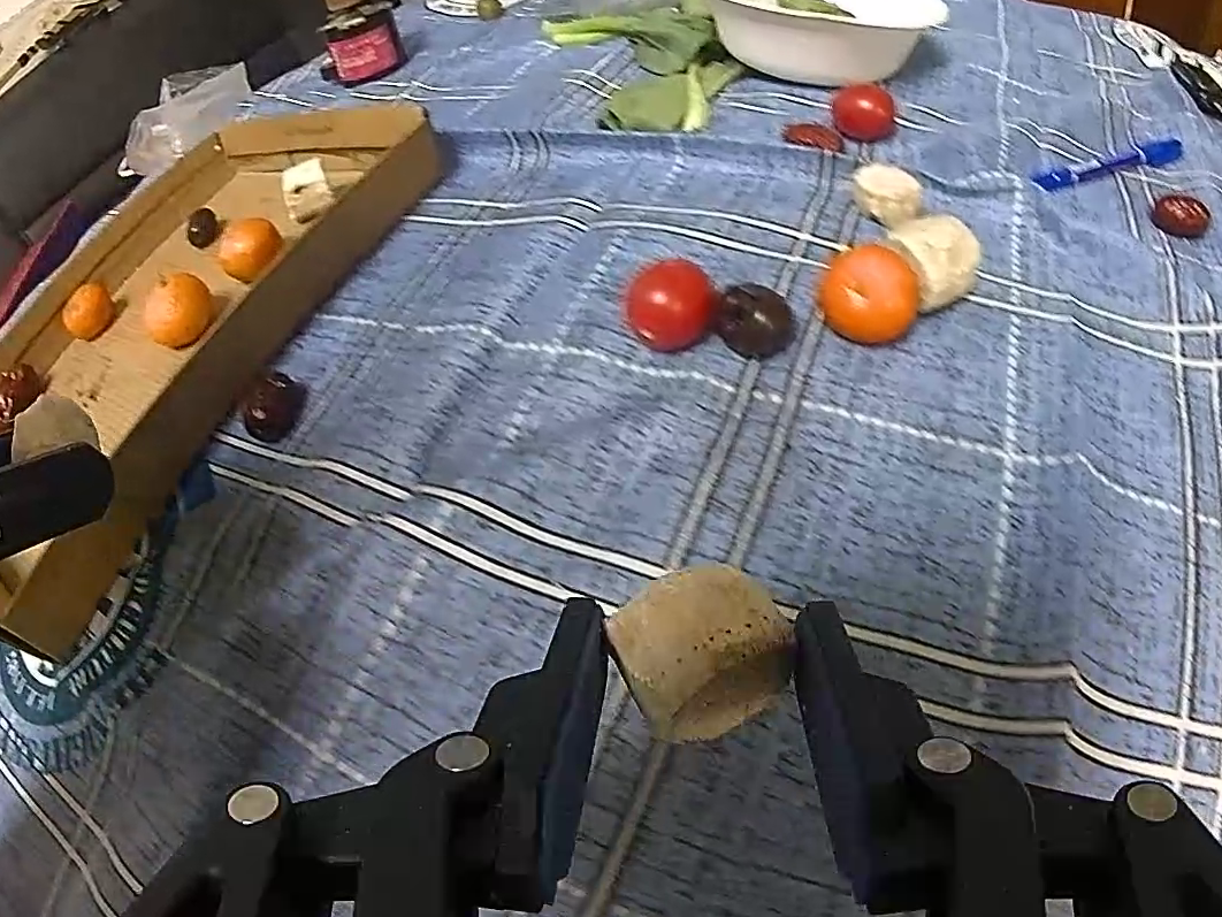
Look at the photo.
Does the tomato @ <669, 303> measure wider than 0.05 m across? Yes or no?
No.
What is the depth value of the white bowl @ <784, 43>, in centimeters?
33.2 cm.
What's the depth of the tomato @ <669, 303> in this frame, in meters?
0.224 m.
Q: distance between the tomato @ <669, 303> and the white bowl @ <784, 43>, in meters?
0.205 m.
